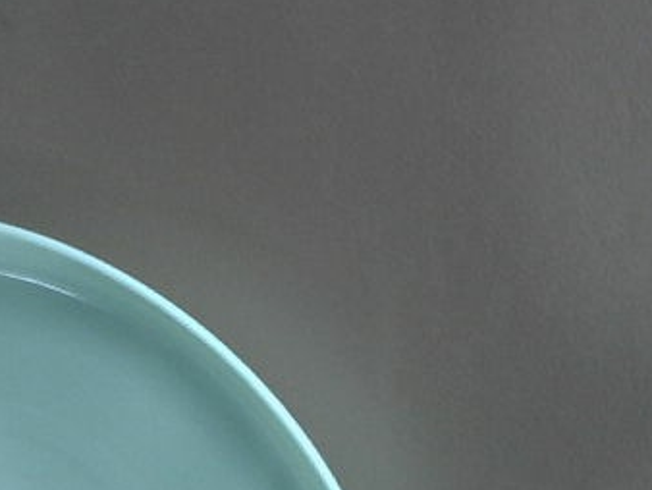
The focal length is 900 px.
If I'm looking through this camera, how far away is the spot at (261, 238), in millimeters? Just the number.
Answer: 175
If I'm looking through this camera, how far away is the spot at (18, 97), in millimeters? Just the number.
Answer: 183
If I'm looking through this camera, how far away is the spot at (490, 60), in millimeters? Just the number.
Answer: 164
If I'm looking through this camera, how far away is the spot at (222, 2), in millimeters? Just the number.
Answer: 173
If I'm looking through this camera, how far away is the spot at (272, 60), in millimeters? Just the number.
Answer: 172
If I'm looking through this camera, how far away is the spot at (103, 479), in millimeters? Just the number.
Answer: 177
